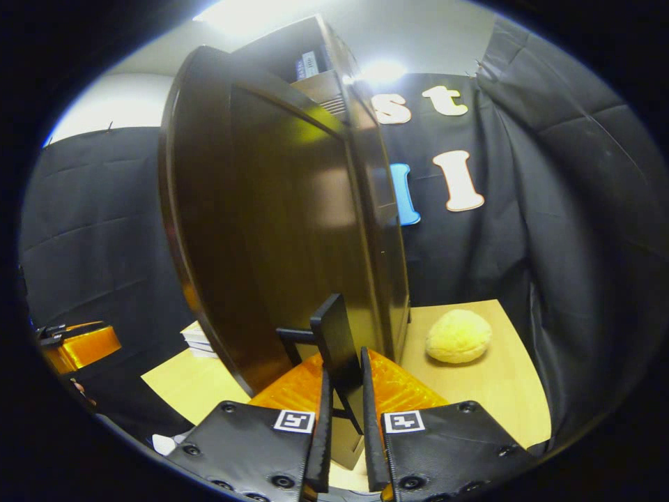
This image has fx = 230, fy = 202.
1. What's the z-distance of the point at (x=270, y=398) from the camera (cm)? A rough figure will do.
I'd say 8 cm.
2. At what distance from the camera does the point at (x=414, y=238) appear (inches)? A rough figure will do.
I'd say 35 in.
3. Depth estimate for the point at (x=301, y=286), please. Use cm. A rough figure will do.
It's roughly 16 cm from the lens.
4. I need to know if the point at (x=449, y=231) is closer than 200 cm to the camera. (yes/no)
yes
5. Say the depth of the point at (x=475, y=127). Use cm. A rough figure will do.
I'd estimate 72 cm.
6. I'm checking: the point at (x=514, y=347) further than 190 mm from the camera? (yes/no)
yes
